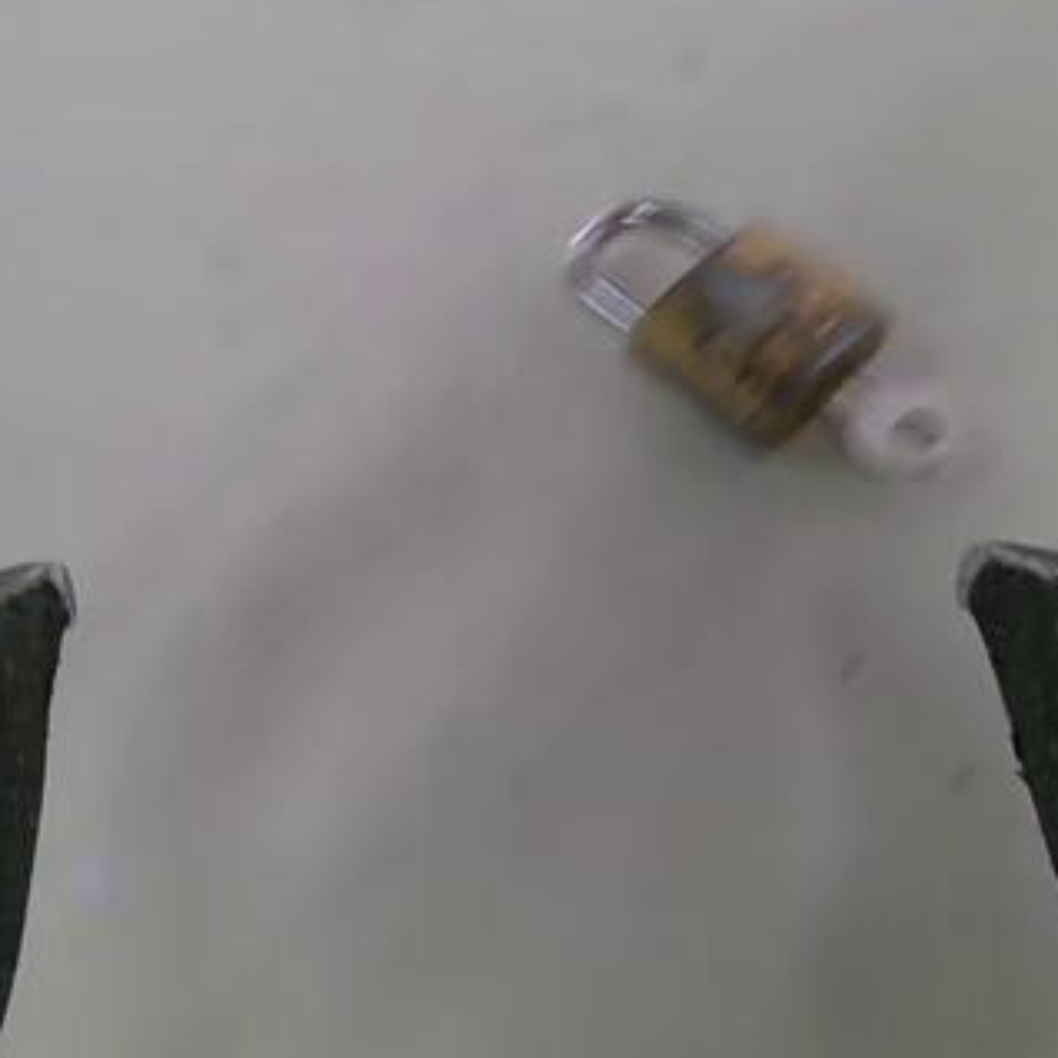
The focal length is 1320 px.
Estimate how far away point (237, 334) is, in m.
0.16
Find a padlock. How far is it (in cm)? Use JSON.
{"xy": [766, 334], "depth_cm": 13.3}
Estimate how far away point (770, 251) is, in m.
0.14
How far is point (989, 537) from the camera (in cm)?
12.6
